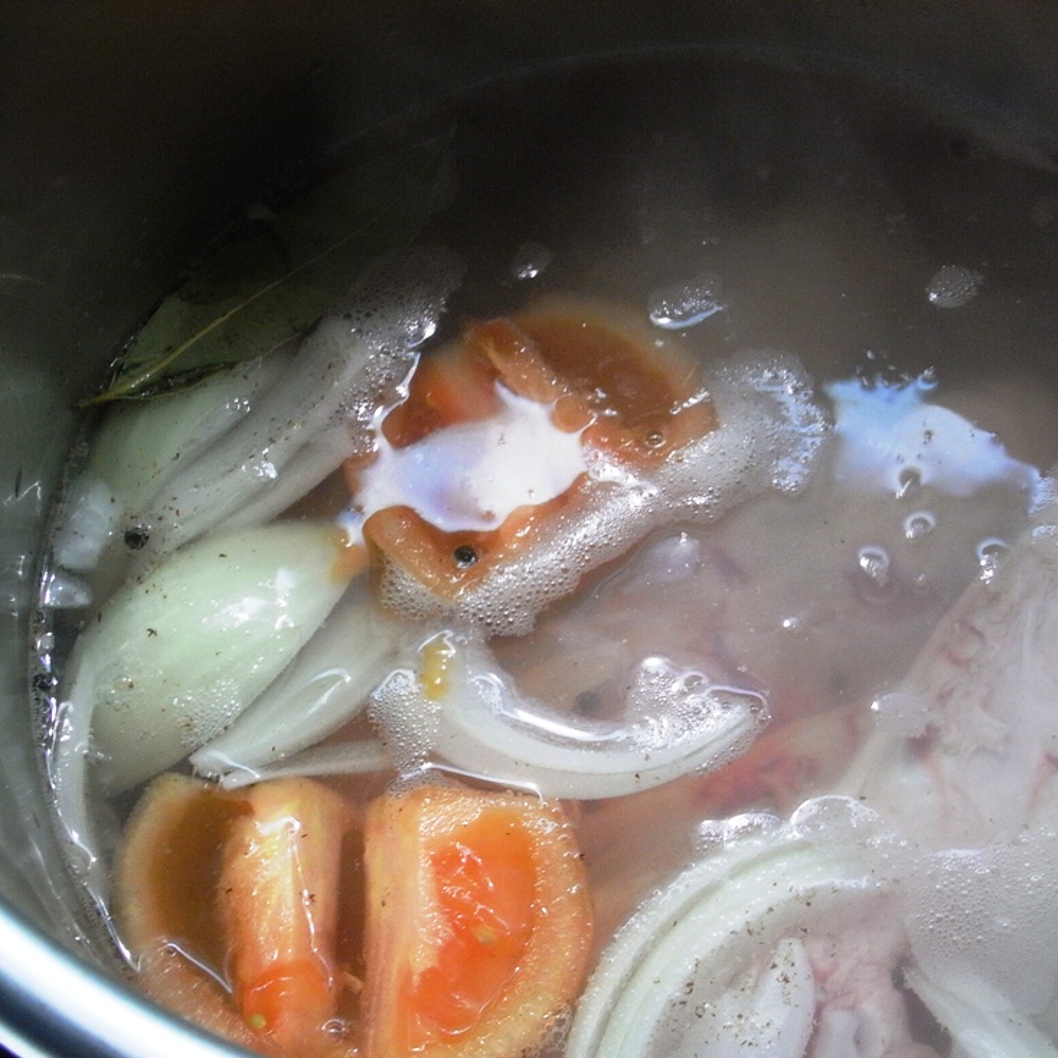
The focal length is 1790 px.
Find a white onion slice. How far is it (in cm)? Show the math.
Position in the image: (561, 738)
Opposite edges: (372, 721), (753, 735)
Size in pixels = √((753 - 372)² + (735 - 721)²) = 381 px
Actual size ≈ 6.1 cm
Depth = focal length · actual size / size in pixels = 1790 · 6.1 / 381 = 28.7 cm
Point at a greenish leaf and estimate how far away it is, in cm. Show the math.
Position in the image: (280, 271)
Opposite edges: (85, 402), (446, 154)
Size in pixels = √((446 - 85)² + (402 - 154)²) = 438 px
Actual size ≈ 7.7 cm
Depth = focal length · actual size / size in pixels = 1790 · 7.7 / 438 = 31.5 cm
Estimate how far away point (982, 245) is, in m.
0.32
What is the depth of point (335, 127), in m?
0.33
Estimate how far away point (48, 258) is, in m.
0.29
